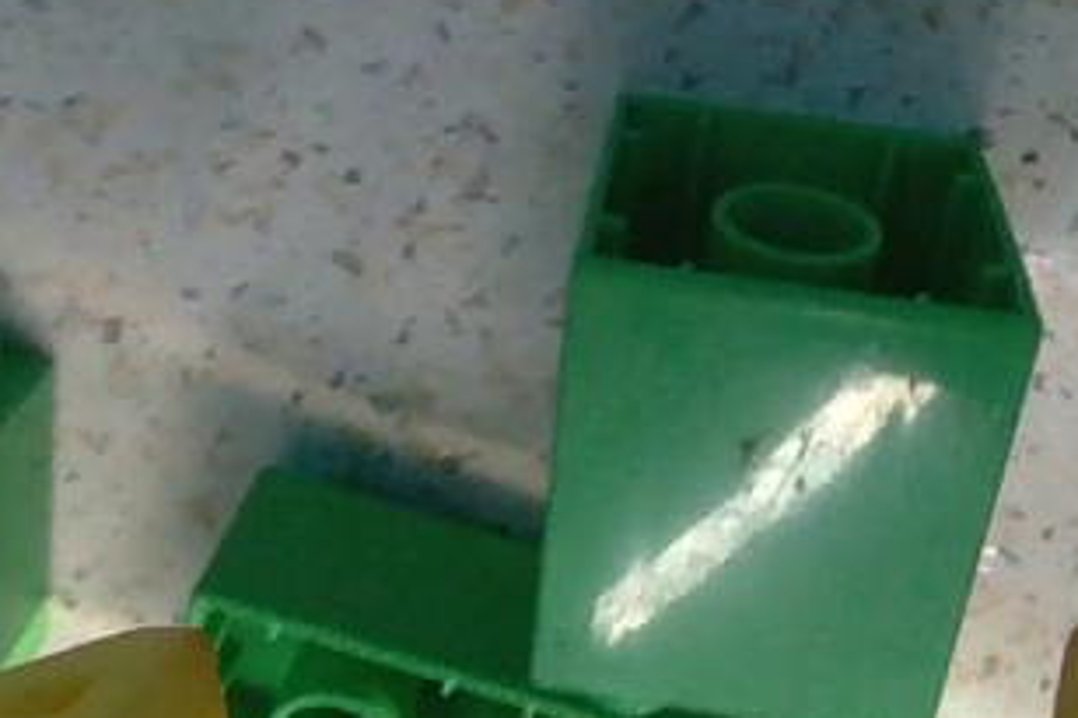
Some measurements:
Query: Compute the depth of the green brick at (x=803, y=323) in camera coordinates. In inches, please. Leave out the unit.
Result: 3.6
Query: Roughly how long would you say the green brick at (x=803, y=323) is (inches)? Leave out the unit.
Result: 1.9
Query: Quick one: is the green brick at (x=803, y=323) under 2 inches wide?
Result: yes
